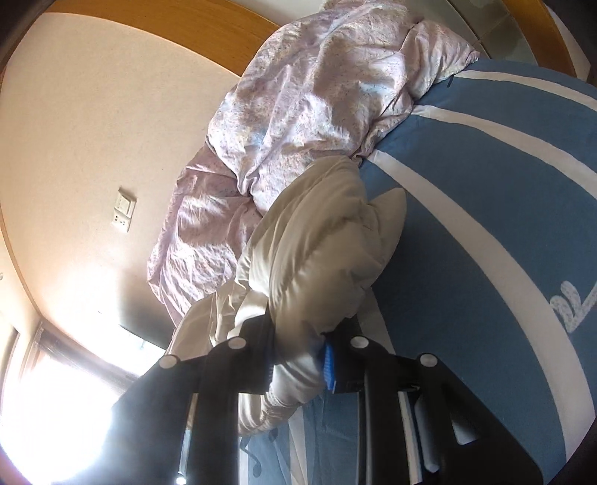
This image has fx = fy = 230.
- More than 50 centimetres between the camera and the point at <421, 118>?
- No
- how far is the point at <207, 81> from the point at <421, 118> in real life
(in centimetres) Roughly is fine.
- 50 centimetres
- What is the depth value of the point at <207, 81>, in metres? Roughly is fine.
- 0.44 metres
